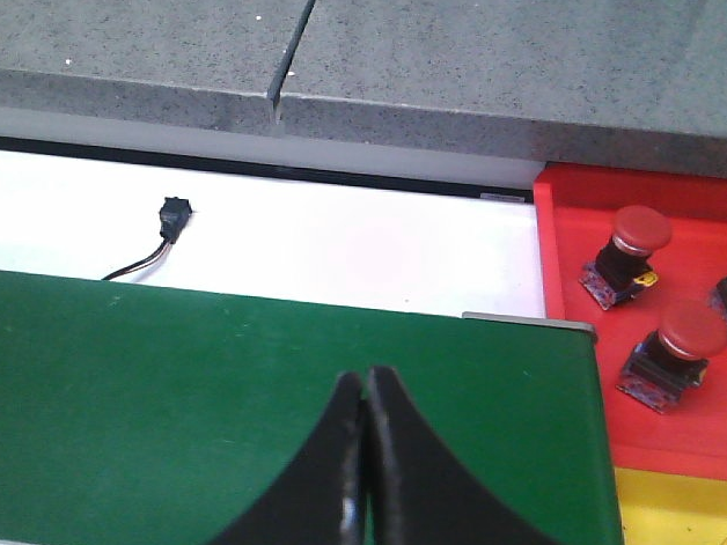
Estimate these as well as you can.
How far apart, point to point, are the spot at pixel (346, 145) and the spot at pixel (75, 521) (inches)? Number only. 13
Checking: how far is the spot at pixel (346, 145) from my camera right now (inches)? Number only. 19
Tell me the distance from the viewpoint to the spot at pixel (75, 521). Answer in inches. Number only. 11
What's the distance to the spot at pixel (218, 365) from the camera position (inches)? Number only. 13
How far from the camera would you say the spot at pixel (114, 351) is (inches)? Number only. 13
